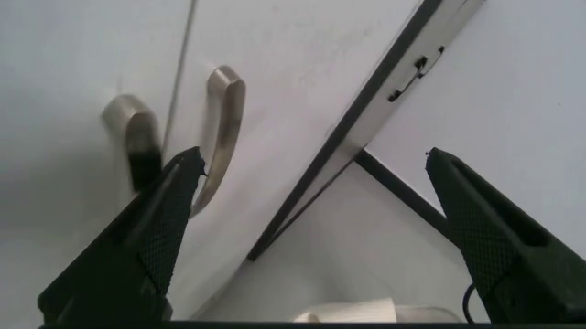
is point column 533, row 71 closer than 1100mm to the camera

Yes

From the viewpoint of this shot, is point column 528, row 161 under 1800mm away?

Yes

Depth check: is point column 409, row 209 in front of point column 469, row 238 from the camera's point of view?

No

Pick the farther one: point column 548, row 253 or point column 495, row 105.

Point column 495, row 105

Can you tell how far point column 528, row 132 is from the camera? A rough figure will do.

Around 832mm

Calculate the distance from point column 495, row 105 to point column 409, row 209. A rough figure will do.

Around 471mm

